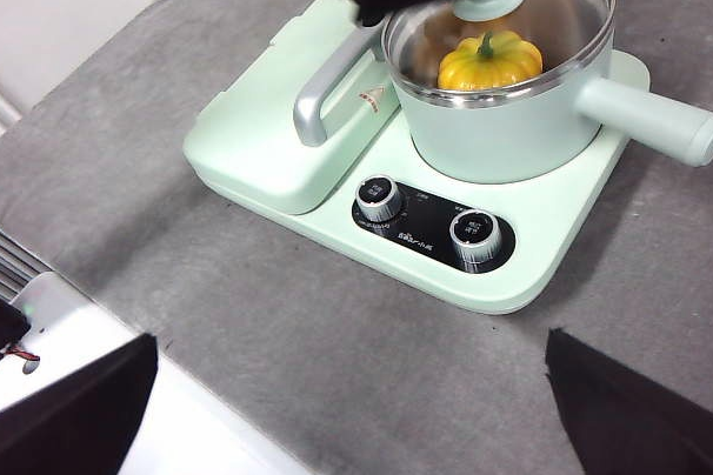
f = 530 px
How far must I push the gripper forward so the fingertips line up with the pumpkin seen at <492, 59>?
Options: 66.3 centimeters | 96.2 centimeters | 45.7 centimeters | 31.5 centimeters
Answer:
31.5 centimeters
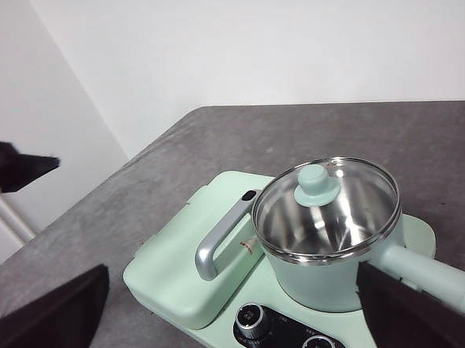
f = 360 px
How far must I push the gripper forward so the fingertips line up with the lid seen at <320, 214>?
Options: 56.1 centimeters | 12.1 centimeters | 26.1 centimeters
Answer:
26.1 centimeters
